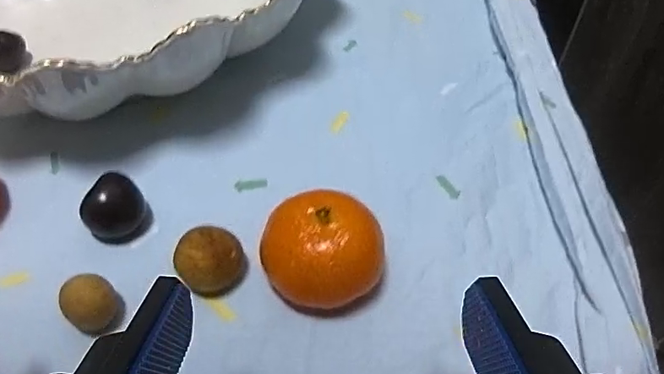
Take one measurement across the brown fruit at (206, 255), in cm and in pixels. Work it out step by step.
True span ~ 2.7 cm
Endpoints: (184, 233), (235, 285)
Span in pixels = sqrt((235 - 184)**2 + (285 - 233)**2) = 73 px
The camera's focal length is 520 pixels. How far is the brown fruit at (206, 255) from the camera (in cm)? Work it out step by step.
Distance = focal length * true span / span in pixels = 520 * 2.7 / 73 = 19.2 cm
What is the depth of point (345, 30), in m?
0.316
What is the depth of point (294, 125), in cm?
25.9
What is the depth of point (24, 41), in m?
0.270
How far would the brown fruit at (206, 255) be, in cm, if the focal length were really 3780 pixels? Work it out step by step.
Distance = focal length * true span / span in pixels = 3780 * 2.7 / 73 = 139.8 cm
